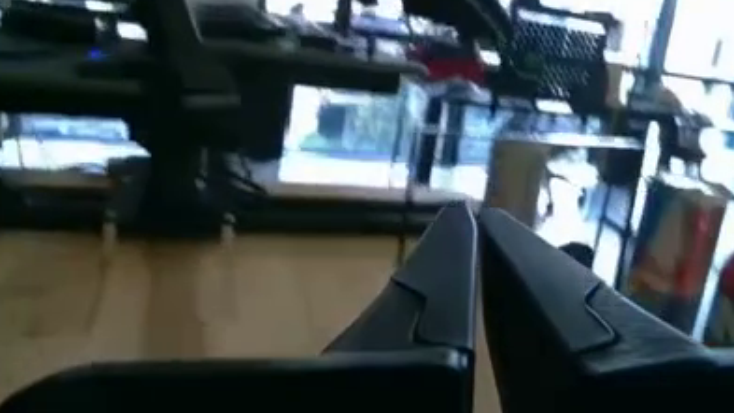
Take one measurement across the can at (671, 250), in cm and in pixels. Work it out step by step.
Physical span ≈ 4.5 cm
Endpoints: (635, 242), (709, 260)
Span in the image = √((709 - 635)² + (260 - 242)²) = 76 px
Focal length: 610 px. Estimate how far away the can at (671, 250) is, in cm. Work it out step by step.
Distance from the camera = focal length · physical span / span in the image = 610 · 4.5 / 76 = 36.1 cm
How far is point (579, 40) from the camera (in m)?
2.509
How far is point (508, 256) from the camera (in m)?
0.082
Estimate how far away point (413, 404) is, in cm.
3.4
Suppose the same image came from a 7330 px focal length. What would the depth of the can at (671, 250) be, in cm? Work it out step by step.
Distance from the camera = focal length · physical span / span in the image = 7330 · 4.5 / 76 = 434.0 cm
